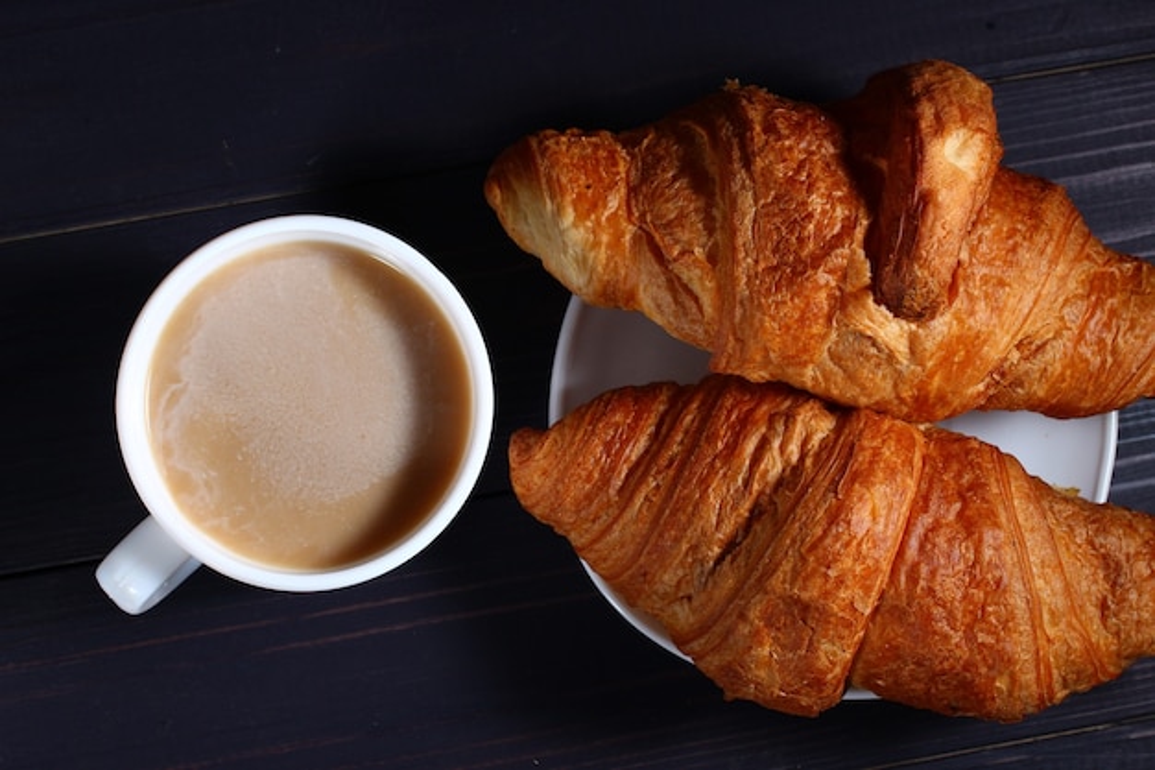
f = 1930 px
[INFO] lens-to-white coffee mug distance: 454 millimeters
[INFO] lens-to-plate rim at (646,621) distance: 500 millimeters
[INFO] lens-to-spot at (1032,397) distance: 468 millimeters
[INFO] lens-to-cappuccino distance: 462 millimeters
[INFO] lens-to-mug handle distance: 467 millimeters
